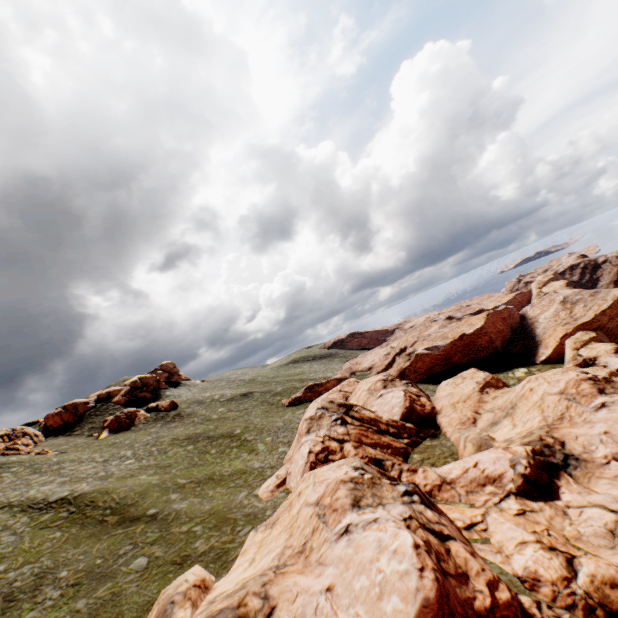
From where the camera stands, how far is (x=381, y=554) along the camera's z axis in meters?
15.6

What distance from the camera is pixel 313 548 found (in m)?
19.3

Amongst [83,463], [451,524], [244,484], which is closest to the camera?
[451,524]

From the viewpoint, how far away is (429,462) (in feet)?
110

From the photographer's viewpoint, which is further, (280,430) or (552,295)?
(552,295)

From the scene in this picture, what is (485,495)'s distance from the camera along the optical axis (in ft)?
85.8

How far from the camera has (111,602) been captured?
21544mm

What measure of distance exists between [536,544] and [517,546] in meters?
1.16

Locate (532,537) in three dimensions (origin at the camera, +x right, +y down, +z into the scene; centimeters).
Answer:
(1411, 1448, 2007)

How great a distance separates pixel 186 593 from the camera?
18962 millimetres

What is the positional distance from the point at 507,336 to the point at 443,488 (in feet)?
187

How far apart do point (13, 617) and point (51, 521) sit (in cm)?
1083

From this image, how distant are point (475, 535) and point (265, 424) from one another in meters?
35.8

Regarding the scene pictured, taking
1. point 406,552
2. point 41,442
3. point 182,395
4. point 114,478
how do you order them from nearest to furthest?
point 406,552
point 114,478
point 41,442
point 182,395

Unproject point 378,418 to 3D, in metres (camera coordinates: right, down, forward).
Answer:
(8.57, 13.57, 39.22)

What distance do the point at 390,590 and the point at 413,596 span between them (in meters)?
1.19

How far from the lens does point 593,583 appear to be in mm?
16942

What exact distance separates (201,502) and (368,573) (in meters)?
22.5

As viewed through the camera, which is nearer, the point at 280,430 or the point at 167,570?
the point at 167,570

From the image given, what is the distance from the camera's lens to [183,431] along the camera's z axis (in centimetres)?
5527

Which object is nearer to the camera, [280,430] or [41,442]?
[280,430]

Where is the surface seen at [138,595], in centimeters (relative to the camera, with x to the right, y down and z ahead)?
(-1150, 1945, 2191)

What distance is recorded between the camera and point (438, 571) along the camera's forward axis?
46.8 ft
